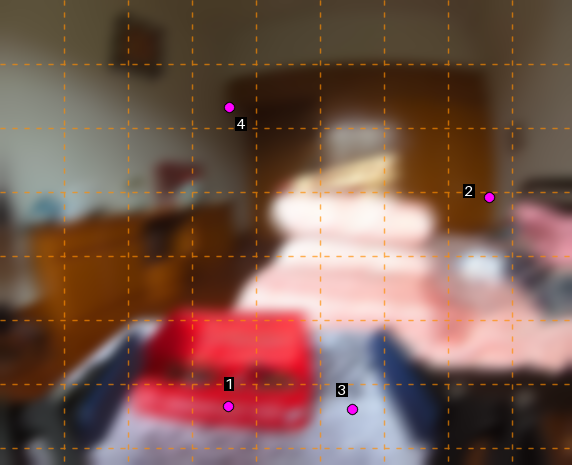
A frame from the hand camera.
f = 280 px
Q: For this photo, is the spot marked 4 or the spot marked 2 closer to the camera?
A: the spot marked 2
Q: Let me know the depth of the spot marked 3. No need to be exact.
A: around 0.3 meters
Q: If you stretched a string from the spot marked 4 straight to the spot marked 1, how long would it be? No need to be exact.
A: around 4.2 meters
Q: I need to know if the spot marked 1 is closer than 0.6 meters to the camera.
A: yep
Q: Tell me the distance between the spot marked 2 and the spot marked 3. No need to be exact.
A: around 3.6 meters
